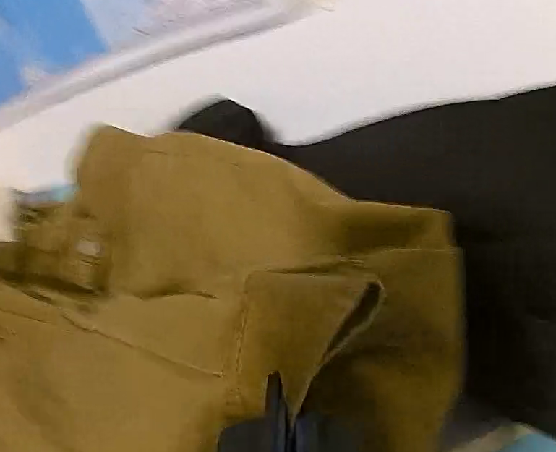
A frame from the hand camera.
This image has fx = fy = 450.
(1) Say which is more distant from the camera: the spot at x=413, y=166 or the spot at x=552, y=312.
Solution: The spot at x=413, y=166.
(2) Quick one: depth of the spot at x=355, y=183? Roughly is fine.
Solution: 242 mm.
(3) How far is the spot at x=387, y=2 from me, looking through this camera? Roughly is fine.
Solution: 271 mm.
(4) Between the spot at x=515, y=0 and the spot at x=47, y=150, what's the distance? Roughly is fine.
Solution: 456 mm.
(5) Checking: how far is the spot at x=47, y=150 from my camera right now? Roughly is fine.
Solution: 443 mm.
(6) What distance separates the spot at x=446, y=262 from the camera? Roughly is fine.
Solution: 162 mm.
